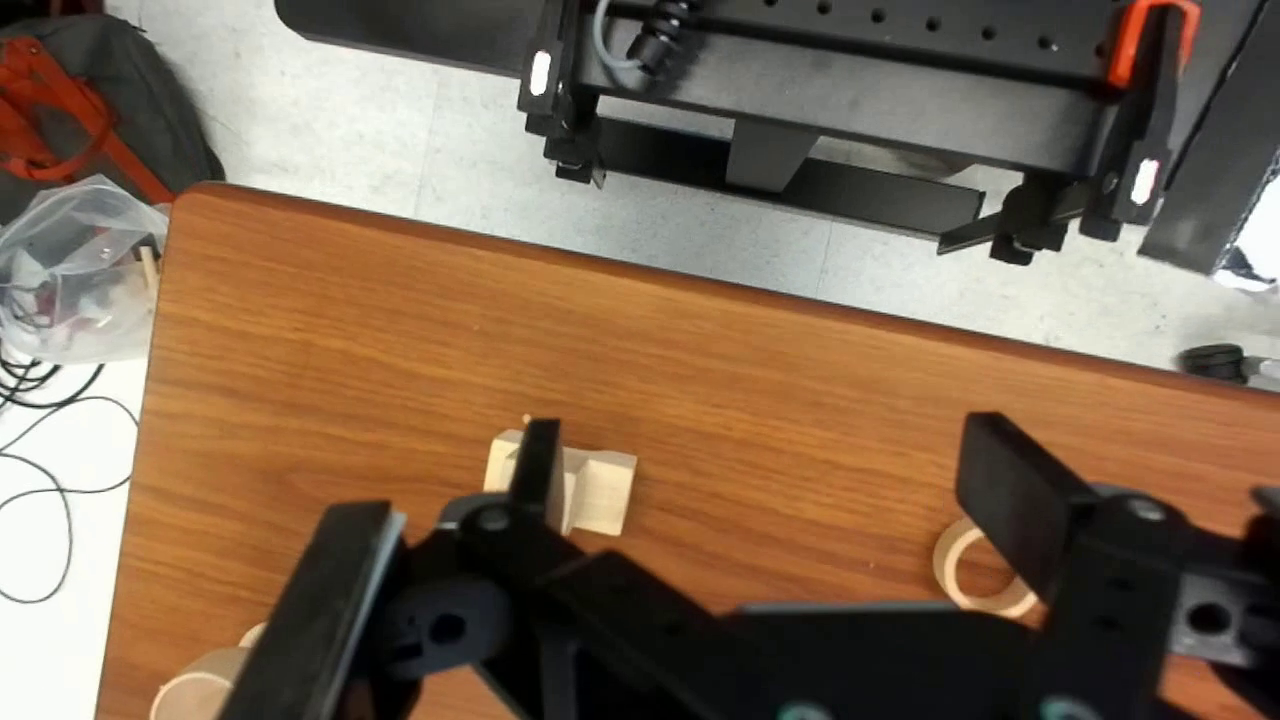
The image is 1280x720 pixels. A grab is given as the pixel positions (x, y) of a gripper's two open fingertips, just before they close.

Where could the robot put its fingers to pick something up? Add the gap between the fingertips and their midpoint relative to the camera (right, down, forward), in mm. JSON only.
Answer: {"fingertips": [[907, 549], [981, 561]], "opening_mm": 32, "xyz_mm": [135, 87, 325]}

